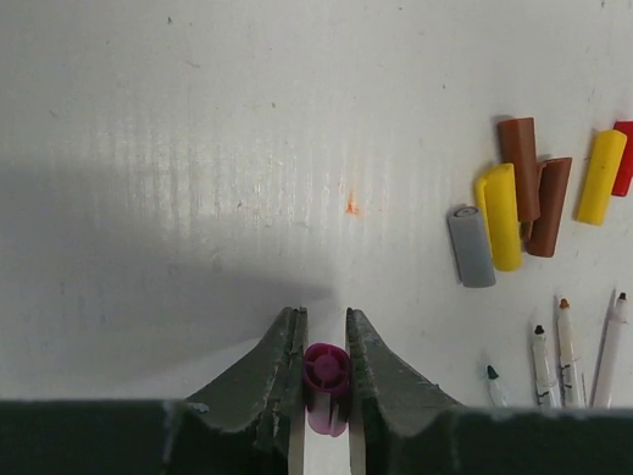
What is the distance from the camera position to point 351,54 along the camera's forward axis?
0.147m

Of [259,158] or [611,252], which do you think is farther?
[611,252]

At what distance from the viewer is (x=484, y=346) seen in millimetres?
202

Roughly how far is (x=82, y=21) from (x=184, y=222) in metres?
0.052

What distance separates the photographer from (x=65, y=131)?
113 mm

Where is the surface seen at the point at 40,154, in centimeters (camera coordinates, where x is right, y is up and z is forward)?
(-6.3, 1.9, 11.1)

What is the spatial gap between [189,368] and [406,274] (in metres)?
0.082

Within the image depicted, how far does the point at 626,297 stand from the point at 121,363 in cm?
25.8

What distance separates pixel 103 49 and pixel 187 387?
0.300 feet

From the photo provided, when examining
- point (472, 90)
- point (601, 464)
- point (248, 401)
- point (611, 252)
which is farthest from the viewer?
point (611, 252)

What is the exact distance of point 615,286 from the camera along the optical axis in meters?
0.248

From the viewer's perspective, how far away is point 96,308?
0.122 metres

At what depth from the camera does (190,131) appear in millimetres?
127

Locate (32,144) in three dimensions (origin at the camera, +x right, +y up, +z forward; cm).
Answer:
(-6.4, 2.1, 11.0)

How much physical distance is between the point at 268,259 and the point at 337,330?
3.7 centimetres

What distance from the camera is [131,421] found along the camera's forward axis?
3.3 centimetres

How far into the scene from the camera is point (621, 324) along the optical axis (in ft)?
0.805

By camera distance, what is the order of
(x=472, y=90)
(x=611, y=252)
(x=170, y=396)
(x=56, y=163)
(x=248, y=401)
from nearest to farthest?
(x=248, y=401)
(x=56, y=163)
(x=170, y=396)
(x=472, y=90)
(x=611, y=252)

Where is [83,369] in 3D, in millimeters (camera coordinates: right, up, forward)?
(-60, -34, 123)

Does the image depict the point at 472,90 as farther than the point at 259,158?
Yes

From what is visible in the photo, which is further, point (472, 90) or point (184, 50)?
point (472, 90)

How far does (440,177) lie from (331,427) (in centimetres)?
9.6

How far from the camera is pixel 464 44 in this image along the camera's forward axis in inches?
6.62
